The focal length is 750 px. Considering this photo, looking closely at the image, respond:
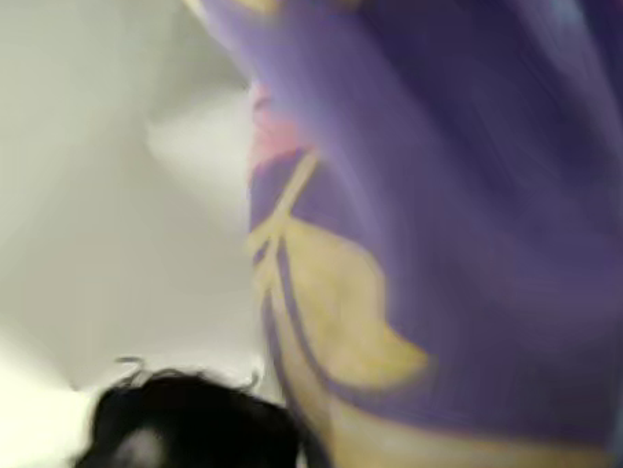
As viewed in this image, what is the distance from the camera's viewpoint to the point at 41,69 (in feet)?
2.017

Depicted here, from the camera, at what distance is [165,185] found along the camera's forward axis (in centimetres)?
73.3

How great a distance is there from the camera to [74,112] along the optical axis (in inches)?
25.37

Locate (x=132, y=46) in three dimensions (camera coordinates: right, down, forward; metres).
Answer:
(-0.137, -0.148, 0.673)

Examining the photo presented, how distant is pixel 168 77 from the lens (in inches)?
27.96

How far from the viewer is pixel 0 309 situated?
606mm

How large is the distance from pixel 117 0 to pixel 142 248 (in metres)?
0.202

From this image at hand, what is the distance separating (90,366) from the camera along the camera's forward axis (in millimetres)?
670

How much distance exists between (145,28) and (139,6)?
0.057ft

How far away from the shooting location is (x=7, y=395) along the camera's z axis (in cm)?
62.4

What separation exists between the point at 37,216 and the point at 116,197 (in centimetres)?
8.0

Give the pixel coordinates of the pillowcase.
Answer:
[472,413]

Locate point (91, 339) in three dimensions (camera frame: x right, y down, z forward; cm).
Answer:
(-17.9, 9.1, 66.9)

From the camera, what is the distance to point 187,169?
74.6 centimetres

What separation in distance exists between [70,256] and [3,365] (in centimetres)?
9.9
